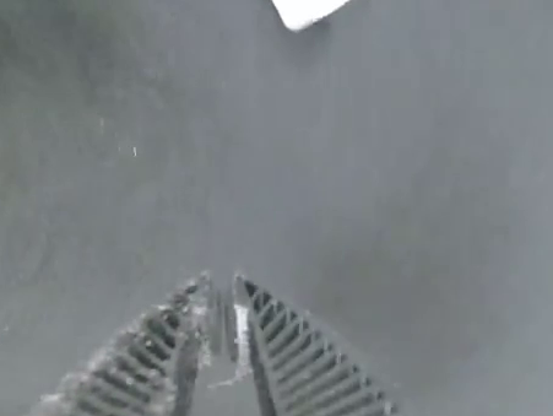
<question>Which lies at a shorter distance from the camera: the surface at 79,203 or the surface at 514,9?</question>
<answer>The surface at 79,203 is the nearer one.</answer>
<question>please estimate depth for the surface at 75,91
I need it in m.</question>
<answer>0.194 m or so.</answer>
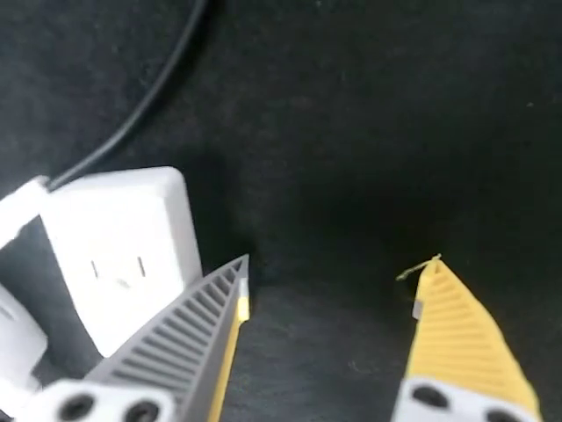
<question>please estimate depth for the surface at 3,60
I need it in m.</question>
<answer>0.115 m or so.</answer>
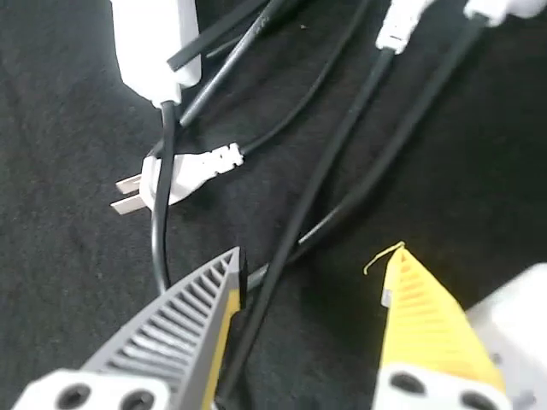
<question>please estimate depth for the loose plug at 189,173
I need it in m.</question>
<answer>0.160 m or so.</answer>
